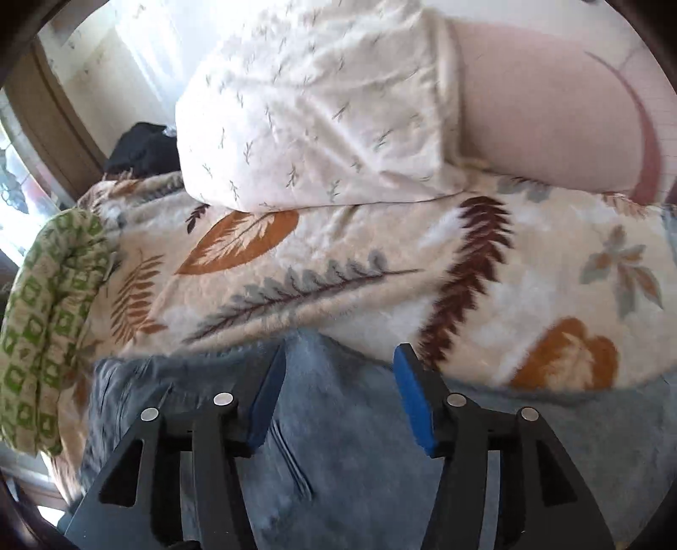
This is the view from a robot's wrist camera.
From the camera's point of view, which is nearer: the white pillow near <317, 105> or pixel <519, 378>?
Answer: pixel <519, 378>
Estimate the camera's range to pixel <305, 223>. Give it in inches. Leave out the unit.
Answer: 10.9
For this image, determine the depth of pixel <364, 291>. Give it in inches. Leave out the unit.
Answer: 8.3
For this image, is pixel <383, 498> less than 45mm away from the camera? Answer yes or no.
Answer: no
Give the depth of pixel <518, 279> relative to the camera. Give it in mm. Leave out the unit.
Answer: 185
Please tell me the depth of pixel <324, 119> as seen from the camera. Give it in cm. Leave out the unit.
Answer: 20.9
